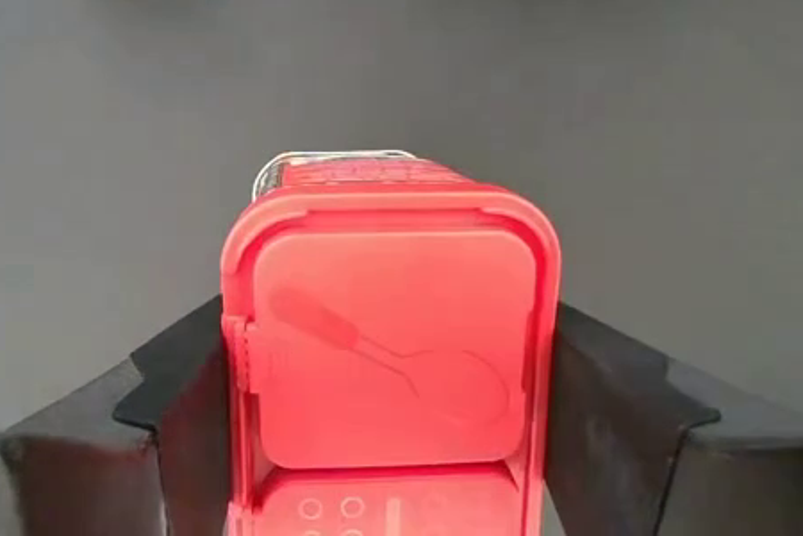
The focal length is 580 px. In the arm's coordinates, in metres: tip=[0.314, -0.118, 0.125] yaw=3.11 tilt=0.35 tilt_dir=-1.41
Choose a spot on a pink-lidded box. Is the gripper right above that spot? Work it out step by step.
Pink-lidded box: at (386, 347)
Going straight down, the gripper lands at: (377, 321)
Offset right in the image ≈ 0.000 m
Offset up in the image ≈ 0.002 m
Image right, in the arm's axes = (cos(yaw), sin(yaw)) = (cos(3.11), sin(3.11)) = (-1.000, 0.032)
Image up, in the arm's axes = (-sin(yaw), cos(yaw)) = (-0.032, -1.000)
Move = offset right × image right + offset up × image up = 0.000 × (-1.000, 0.032) + 0.002 × (-0.032, -1.000) = (0.000, -0.002) m
Target = tip + move = (0.314, -0.118) + (0.000, -0.002) = (0.314, -0.120) m
Length of the move = √(0.000² + (-0.002)²) = 0.002 m
Lined up (within 0.02 m)? 0.002 < 0.02, so yes
